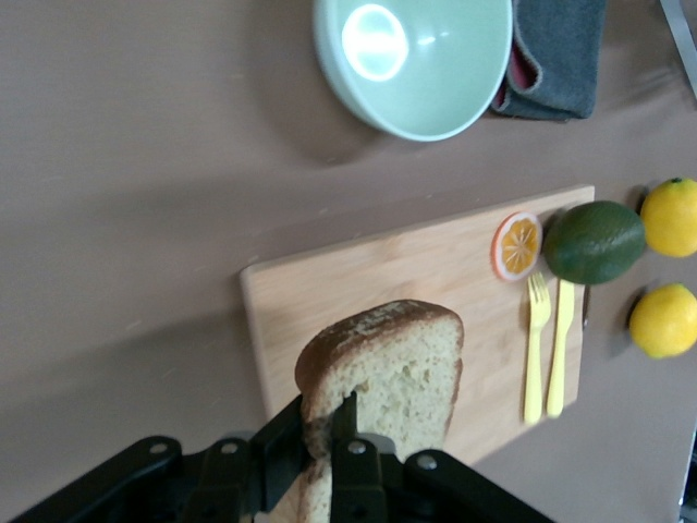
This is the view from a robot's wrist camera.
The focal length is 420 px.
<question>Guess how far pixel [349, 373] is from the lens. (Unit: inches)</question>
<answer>Depth: 5.9 inches.</answer>
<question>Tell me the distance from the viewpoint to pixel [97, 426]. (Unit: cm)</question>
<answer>23.7 centimeters from the camera.</answer>
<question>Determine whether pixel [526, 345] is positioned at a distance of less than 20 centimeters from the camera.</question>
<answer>No</answer>
